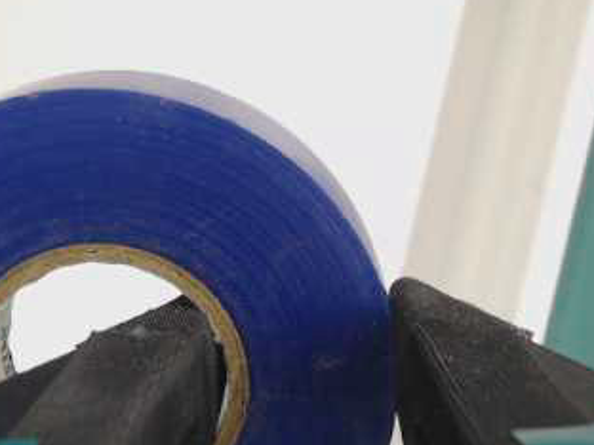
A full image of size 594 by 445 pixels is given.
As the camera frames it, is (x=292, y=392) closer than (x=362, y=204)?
Yes

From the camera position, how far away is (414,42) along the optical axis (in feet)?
1.266

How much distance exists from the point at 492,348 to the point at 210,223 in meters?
0.044

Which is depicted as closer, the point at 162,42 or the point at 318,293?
the point at 318,293

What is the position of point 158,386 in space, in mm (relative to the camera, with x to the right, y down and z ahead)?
(-12, 15, 108)

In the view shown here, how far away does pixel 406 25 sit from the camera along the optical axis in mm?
386

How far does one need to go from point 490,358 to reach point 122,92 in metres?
0.056

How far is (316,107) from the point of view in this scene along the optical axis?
0.385m

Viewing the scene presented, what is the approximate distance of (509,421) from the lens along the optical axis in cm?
9.4

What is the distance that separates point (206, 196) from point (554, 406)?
2.39 inches

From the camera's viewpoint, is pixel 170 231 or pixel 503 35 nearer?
pixel 170 231

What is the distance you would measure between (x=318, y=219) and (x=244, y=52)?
24.4 centimetres

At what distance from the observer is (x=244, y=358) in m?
0.153

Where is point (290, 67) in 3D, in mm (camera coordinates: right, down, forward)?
(-2, -49, 385)

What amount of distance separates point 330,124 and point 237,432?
0.239m

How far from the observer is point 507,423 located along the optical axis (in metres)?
0.094

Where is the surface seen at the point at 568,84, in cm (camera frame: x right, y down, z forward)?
(7.7, -3.9, 34.5)

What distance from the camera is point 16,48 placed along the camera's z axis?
1.275ft

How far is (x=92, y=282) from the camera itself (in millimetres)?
379

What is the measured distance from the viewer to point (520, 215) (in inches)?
13.94
